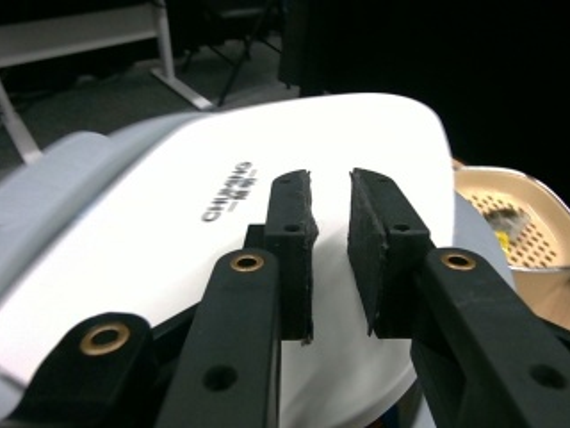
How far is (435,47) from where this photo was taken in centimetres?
129.3

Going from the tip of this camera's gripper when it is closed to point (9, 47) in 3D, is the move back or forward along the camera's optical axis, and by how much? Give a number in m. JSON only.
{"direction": "forward", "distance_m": 1.499}

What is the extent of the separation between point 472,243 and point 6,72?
220.4 centimetres

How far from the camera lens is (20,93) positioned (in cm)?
186.8

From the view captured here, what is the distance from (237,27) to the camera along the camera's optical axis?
227.1 centimetres

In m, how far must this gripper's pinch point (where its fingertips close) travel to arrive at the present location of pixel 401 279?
0.04

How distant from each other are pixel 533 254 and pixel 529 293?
44 millimetres

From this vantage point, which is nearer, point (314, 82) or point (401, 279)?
point (401, 279)

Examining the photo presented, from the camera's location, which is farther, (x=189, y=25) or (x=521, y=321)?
(x=189, y=25)

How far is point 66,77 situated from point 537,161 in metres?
2.11

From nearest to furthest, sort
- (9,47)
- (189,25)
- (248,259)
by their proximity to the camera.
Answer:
(248,259), (9,47), (189,25)

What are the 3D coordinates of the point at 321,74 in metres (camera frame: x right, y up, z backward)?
(0.161, 0.612, -1.683)

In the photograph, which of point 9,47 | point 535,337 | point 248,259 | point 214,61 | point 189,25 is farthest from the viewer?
point 214,61

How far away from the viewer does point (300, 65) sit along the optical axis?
167.6 cm

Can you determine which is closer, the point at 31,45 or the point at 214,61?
the point at 31,45

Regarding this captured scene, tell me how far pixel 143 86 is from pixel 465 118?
1628 millimetres

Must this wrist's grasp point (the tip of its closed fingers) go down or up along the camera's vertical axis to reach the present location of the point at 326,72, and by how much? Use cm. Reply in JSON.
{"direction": "up", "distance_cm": 62.0}

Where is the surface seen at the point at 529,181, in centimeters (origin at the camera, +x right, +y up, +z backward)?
(26.7, 3.6, -40.7)

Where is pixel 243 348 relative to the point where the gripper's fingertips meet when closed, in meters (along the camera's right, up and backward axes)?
(-0.016, -0.024, 0.051)

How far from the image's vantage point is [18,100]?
1.85 meters

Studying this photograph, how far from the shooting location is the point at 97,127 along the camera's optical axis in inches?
70.29

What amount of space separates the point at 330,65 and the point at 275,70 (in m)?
0.75

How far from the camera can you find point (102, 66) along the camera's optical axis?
207.5cm

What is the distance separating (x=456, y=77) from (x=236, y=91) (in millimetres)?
1221

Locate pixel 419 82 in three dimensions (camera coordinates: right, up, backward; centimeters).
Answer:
(49.1, 47.8, -138.5)

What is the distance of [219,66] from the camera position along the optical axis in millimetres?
2318

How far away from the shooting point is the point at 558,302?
45.8 cm
